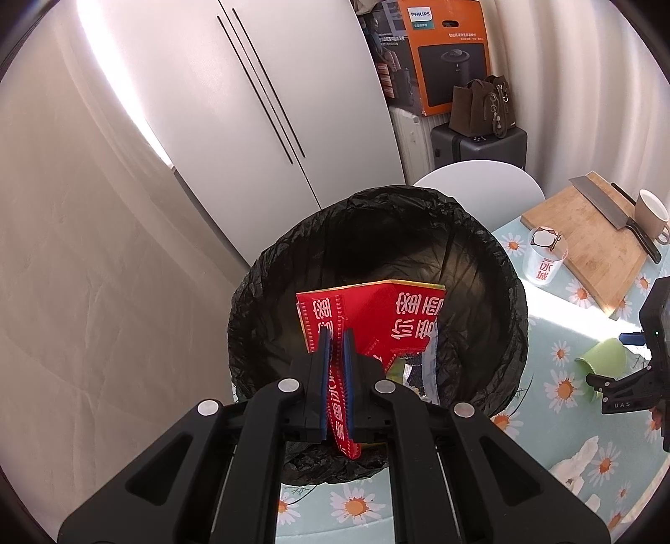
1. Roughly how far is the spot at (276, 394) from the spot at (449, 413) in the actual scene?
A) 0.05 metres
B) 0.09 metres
A
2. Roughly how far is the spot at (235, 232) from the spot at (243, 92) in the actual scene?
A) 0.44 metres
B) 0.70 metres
B
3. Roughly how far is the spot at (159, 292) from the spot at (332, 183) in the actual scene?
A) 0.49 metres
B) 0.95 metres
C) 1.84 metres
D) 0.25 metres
B
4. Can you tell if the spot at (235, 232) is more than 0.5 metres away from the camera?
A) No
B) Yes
B
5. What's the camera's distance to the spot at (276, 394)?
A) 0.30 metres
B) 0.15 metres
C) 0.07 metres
C
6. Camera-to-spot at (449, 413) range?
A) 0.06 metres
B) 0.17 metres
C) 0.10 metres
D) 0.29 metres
A
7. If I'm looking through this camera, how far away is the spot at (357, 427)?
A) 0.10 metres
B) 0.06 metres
B
